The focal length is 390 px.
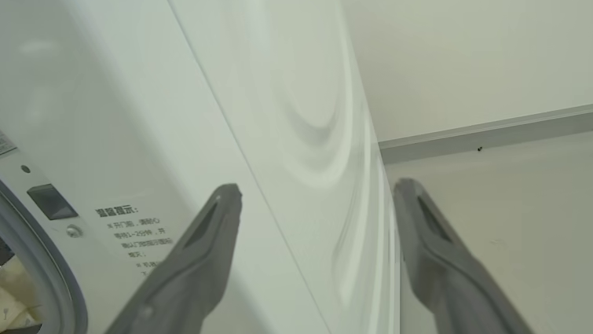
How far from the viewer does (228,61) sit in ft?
0.711

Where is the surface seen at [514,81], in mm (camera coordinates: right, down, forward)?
(430, -169, 729)

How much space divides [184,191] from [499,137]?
0.886 metres

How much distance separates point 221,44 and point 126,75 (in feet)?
0.244

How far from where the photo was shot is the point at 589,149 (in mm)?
753

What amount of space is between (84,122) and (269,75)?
5.21 inches

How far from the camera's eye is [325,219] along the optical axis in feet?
1.107

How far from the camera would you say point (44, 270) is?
0.267 meters

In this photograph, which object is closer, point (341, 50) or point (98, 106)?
point (98, 106)

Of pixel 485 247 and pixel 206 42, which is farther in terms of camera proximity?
pixel 485 247

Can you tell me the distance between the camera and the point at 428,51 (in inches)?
28.30

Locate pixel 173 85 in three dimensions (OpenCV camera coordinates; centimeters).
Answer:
(-5.4, -3.6, 17.3)

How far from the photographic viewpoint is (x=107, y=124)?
160mm

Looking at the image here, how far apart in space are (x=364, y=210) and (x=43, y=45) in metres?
0.387

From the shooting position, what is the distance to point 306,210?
11.82 inches

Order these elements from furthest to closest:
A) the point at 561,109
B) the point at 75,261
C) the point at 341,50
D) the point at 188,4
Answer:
1. the point at 561,109
2. the point at 341,50
3. the point at 75,261
4. the point at 188,4

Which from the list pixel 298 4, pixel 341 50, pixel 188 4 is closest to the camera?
pixel 188 4

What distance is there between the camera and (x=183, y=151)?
174 mm

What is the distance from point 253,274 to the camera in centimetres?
21.4

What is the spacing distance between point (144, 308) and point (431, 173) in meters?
0.870

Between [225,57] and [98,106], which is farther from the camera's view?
[225,57]

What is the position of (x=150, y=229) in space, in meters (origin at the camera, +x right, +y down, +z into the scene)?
(-0.070, 0.030, 0.190)

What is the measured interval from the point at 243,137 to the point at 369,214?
316 mm
